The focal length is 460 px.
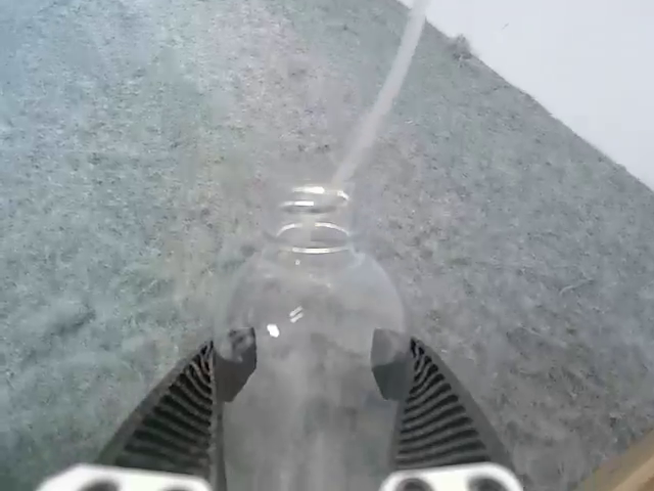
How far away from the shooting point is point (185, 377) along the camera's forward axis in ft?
0.329

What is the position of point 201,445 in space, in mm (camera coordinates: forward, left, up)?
(86, 25, -37)

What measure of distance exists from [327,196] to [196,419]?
0.177 m

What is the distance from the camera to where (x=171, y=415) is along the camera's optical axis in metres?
0.089

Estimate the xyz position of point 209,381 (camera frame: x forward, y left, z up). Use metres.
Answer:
(0.104, 0.028, -0.030)

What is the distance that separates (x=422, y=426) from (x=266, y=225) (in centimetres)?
16.0

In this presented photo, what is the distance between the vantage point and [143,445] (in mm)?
80

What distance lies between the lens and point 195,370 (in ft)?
0.341

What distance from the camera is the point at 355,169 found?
29.4 cm

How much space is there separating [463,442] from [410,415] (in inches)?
0.48

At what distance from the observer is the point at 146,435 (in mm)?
82

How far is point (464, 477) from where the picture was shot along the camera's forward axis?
7.8 centimetres

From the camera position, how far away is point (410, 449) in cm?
8.9
